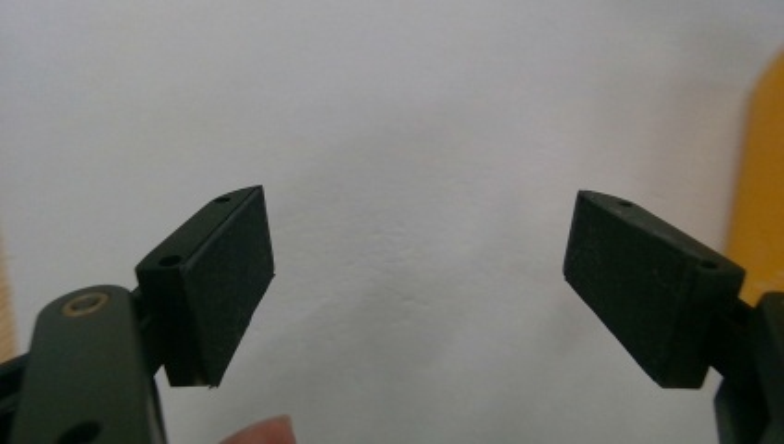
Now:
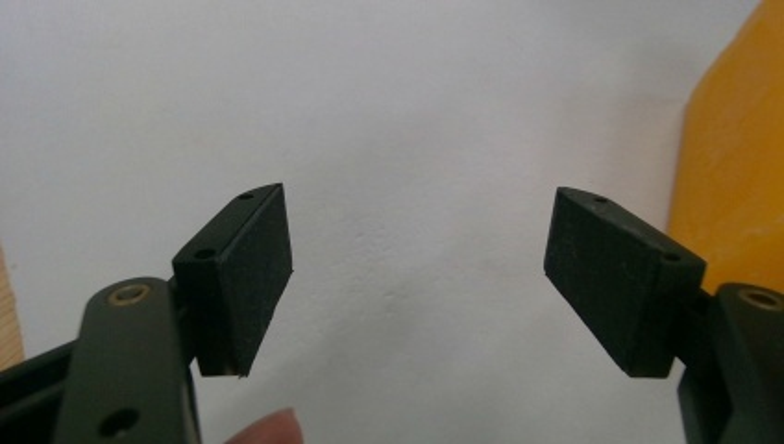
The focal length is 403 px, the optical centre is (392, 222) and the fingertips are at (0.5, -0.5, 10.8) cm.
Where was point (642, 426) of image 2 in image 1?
out of view
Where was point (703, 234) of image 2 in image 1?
[777, 242]
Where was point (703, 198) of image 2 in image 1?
[779, 201]
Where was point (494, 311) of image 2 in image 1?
[526, 321]
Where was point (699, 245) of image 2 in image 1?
[775, 254]
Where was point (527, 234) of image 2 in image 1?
[564, 235]
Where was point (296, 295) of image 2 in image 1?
[305, 296]
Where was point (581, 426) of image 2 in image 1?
out of view
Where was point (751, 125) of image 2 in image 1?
out of view
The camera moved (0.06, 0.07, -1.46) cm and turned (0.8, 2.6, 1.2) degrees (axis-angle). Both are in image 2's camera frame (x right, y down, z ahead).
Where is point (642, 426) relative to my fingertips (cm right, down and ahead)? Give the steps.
Same point in image 1: out of view, so can't triangulate
Estimated depth: about 12.2 cm
Right of the camera: about 7.7 cm
Down from the camera: about 6.3 cm
From the fingertips = (right, down, depth) - fingertips = (7.7, 6.3, 12.2) - (0.5, -0.5, 10.8) = (7.2, 6.8, 1.4) cm
Between the fingers? no
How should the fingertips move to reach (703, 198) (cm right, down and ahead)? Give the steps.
Same point in image 1: (779, 201)
Lens distortion: small
Corrected for the turn = (779, 201) rotated by (-0.8, -2.6, -1.2) degrees = (745, 200)
Disparity in x = 745 - 703 = 42 px
Pixels from centre = 745 - 392 = 353 px
Depth = (focal length * move right - pixels from centre * move ahead) / disparity = (403 * 0.06 - 353 * (-1.46)) / 42 = (24.18 - (-515.38)) / 42 = 539.56 / 42 = 12.8 cm
Right of the camera = (x - centre x) * depth / focal length = (703 - 392) * 12.8 / 403 = 9.9 cm
Down from the camera = (y - centre y) * depth / focal length = (198 - 222) * 12.8 / 403 = -0.8 cm
From the fingertips = (right, down, depth) - fingertips = (9.9, -0.8, 12.8) - (0.5, -0.5, 10.8) = (9.4, -0.3, 2.0) cm
Between the fingers? no
